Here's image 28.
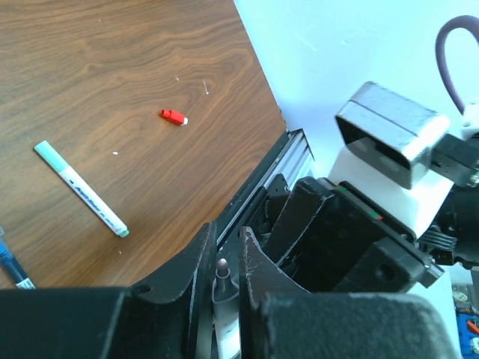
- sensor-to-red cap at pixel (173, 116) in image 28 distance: 0.40 m
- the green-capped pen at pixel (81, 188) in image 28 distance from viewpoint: 0.29 m
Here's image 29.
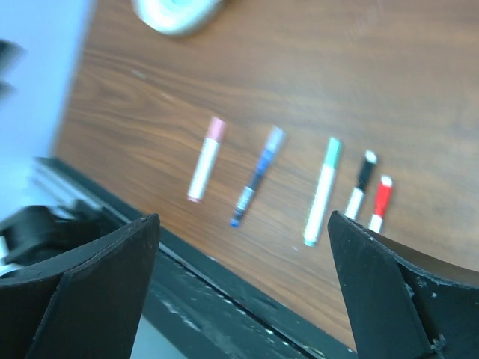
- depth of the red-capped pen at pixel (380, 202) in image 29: 0.30 m
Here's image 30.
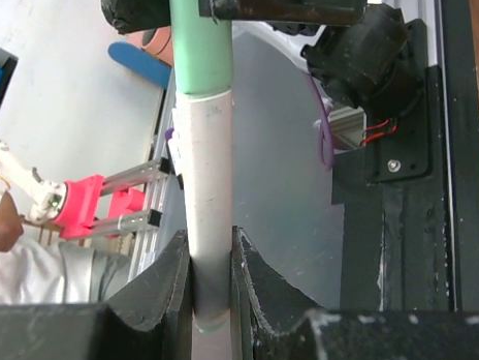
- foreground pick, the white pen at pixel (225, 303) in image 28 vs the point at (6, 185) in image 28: the white pen at pixel (225, 303) in image 28
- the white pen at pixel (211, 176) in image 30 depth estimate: 0.10 m
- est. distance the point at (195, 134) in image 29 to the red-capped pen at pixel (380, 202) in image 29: 0.27 m
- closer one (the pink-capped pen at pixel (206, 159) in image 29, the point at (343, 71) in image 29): the point at (343, 71) in image 29
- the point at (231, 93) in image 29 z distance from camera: 0.41 m
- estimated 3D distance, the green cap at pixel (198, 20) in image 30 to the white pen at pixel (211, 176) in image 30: 0.04 m
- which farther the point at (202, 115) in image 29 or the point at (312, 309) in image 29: the point at (202, 115) in image 29
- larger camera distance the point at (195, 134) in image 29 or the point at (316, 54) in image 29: the point at (195, 134) in image 29
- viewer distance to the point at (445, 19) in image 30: 0.48 m
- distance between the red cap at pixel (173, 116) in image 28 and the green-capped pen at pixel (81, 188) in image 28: 0.16 m
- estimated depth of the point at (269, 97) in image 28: 0.67 m
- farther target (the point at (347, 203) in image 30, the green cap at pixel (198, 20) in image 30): the point at (347, 203) in image 30
